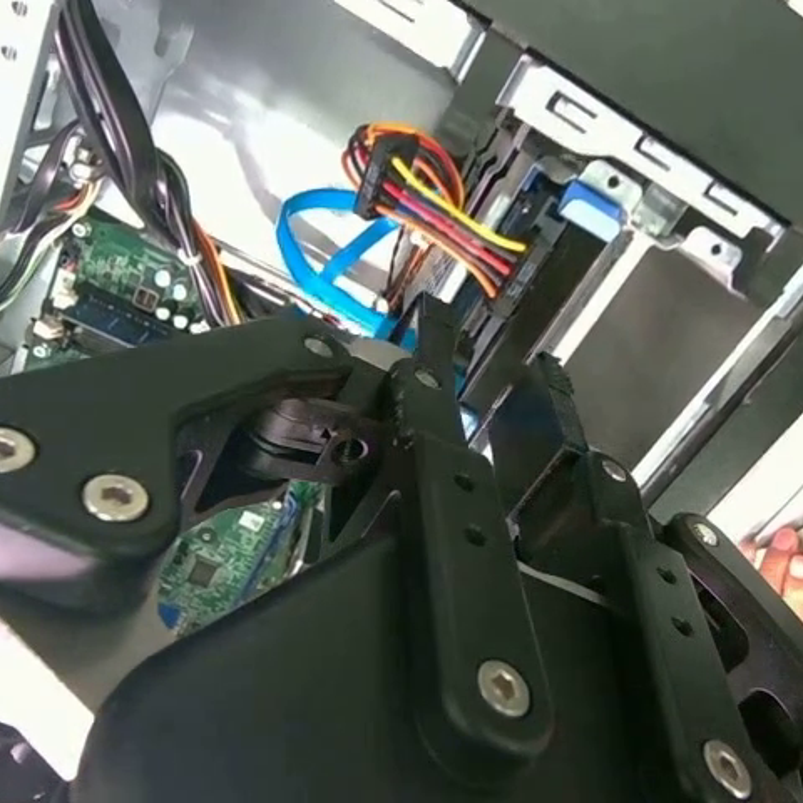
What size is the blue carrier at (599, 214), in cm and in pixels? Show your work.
Actual size ≈ 1.8 cm
Edges: (563, 193), (621, 227)
Size in pixels = √((621 - 563)² + (227 - 193)²) = 67 px
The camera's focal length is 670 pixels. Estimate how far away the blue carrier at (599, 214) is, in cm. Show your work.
Depth = focal length × actual size / size in pixels = 670 × 1.8 / 67 = 18.0 cm
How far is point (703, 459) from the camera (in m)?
0.197
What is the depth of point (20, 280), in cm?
32.6
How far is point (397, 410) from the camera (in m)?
0.111
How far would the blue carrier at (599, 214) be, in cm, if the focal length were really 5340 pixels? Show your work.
Depth = focal length × actual size / size in pixels = 5340 × 1.8 / 67 = 143.5 cm
